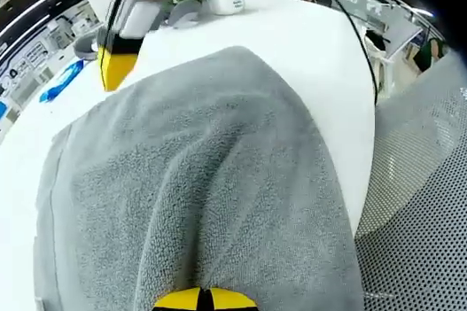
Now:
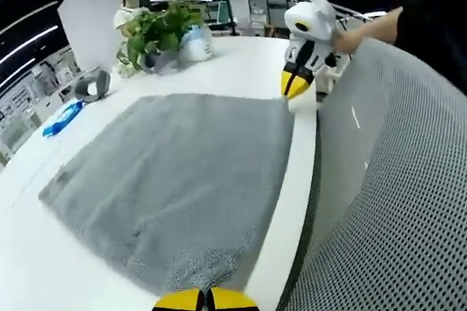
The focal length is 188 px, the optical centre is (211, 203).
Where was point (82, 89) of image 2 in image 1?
[84, 46]
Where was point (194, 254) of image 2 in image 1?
out of view
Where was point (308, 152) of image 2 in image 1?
[361, 188]
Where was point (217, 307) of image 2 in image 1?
on the gripper
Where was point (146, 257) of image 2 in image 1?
out of view
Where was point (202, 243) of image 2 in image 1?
out of view
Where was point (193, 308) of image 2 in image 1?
on the gripper
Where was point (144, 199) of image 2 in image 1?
[118, 233]
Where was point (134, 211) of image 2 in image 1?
[106, 247]
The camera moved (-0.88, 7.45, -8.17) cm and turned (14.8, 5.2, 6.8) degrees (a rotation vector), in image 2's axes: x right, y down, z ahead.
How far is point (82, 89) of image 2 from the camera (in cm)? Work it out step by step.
Match in image 1: (84, 46)
Lens distortion: too large to triangulate
Depth by eye: about 50.5 cm
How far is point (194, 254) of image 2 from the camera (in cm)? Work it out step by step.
Match in image 1: out of view, so can't triangulate
Depth by eye: about 16.4 cm
